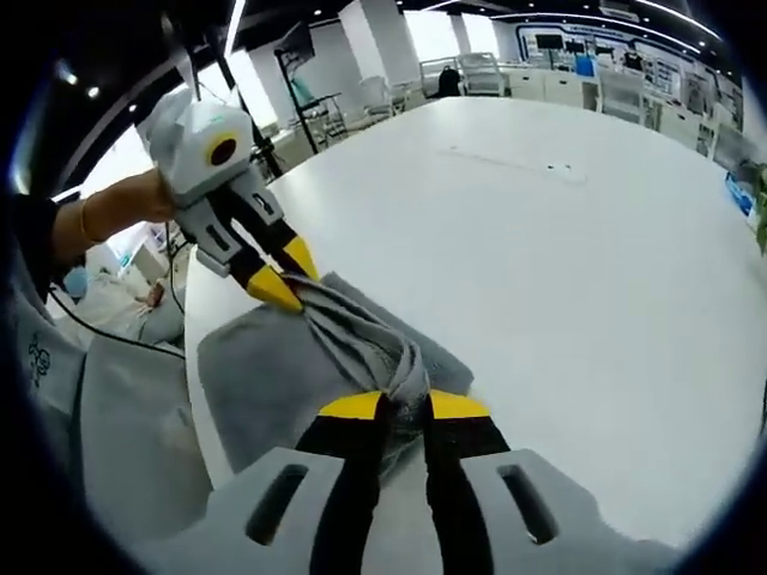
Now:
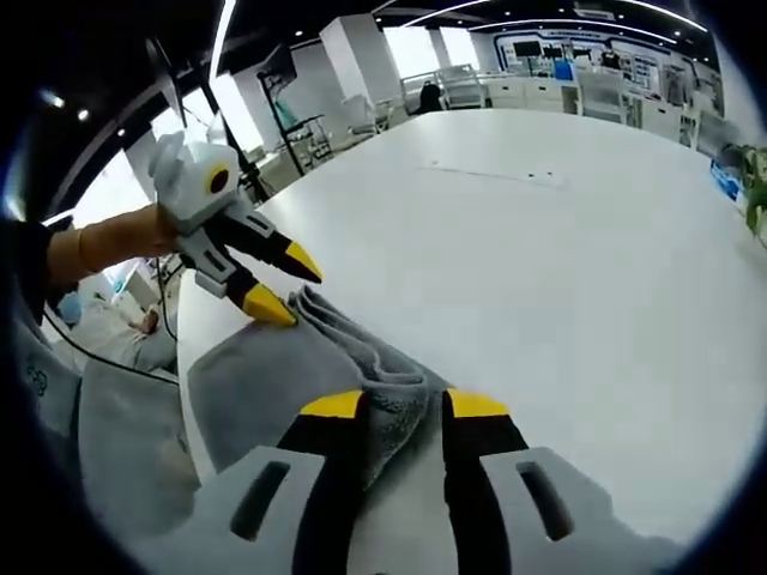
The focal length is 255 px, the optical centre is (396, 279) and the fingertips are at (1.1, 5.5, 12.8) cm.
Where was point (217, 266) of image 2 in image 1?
[220, 244]
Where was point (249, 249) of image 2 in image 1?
[255, 230]
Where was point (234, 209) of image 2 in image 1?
[242, 182]
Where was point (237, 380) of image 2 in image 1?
[246, 363]
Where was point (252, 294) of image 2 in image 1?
[257, 277]
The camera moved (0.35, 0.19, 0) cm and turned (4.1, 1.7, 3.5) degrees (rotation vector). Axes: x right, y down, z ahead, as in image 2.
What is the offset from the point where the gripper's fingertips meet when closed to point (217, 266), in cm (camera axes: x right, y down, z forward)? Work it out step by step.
Match in image 1: (220, 244)
Lens distortion: too large to triangulate
Depth ≈ 18.0 cm
Right of the camera ≈ -15.5 cm
Down from the camera ≈ -1.1 cm
From the fingertips = (right, down, depth) - fingertips = (-15.5, -1.1, 18.0) - (1.1, 5.5, 12.8) = (-16.6, -6.6, 5.2) cm
Between the fingers? no
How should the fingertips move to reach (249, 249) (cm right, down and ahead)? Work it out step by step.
Match in image 1: (255, 230)
Lens distortion: too large to triangulate
Depth ≈ 22.8 cm
Right of the camera ≈ -15.0 cm
Down from the camera ≈ -3.0 cm
From the fingertips = (right, down, depth) - fingertips = (-15.0, -3.0, 22.8) - (1.1, 5.5, 12.8) = (-16.1, -8.5, 10.0) cm
Between the fingers? no
